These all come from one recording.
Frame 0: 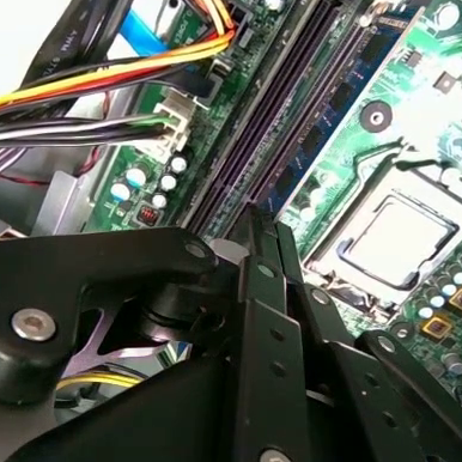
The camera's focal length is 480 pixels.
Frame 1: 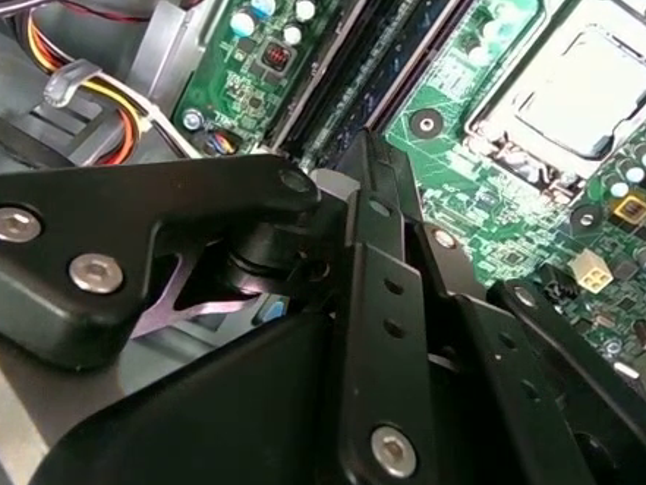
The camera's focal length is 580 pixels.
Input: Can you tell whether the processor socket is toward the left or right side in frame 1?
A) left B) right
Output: B
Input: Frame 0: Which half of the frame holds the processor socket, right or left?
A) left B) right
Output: B
